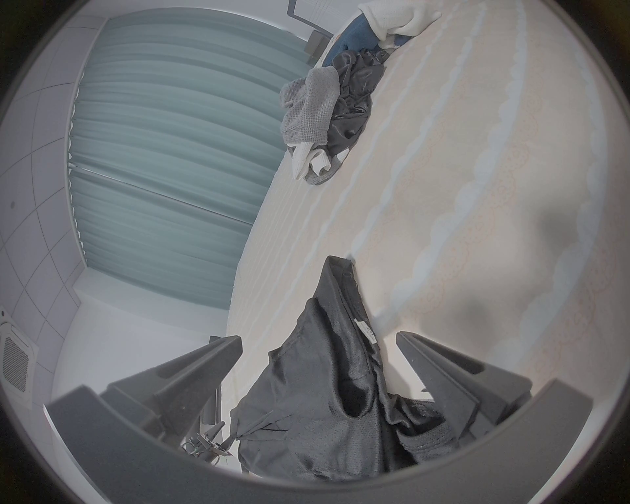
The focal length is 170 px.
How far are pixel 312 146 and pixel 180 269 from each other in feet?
7.613

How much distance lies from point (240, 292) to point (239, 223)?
973 mm

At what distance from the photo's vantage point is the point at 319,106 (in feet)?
0.687

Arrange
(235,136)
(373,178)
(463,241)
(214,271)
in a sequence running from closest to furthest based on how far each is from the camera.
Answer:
(463,241) → (373,178) → (235,136) → (214,271)

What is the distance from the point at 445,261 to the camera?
9.5cm

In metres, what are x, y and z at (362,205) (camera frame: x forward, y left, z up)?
(0.188, -0.055, 0.053)

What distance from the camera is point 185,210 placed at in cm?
140.6

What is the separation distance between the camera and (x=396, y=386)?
0.308 ft

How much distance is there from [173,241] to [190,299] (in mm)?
1024

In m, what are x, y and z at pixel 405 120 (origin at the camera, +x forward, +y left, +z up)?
(0.153, -0.105, 0.153)

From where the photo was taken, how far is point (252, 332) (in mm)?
454

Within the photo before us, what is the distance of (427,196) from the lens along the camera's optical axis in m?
0.117

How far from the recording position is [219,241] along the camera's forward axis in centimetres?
170.8

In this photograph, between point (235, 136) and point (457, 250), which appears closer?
point (457, 250)

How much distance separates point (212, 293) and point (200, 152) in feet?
5.965

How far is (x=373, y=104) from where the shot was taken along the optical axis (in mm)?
225

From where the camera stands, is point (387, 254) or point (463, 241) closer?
point (463, 241)

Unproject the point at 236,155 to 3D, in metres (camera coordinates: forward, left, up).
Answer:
(1.244, 0.664, 0.817)

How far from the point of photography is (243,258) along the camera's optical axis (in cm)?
116.5

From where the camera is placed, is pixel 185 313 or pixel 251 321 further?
pixel 185 313

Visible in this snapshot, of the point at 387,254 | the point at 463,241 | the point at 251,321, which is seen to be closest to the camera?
the point at 463,241

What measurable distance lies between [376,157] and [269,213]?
0.633 meters

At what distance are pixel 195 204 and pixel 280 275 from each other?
1580 millimetres
